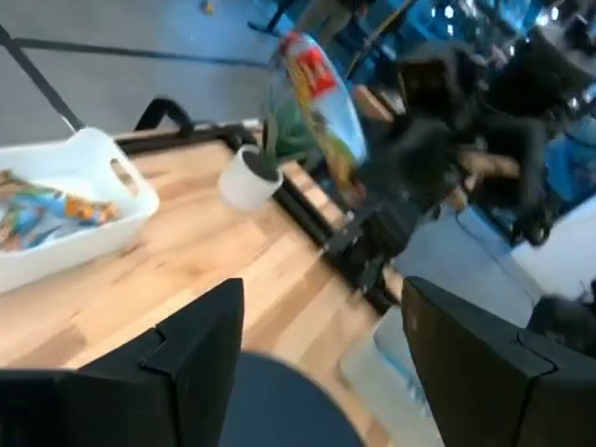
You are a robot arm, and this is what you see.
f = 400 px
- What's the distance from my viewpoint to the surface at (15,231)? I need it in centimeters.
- Close to 39.7 centimeters.
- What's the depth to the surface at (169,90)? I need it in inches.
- Roughly 104.5 inches from the viewpoint.
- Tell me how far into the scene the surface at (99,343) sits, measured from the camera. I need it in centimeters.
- Looks like 41.2 centimeters.
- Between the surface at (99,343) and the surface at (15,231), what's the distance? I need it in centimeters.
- I get 14.2 centimeters.
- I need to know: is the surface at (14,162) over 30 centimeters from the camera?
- yes
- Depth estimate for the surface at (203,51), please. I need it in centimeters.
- It's about 336.7 centimeters away.
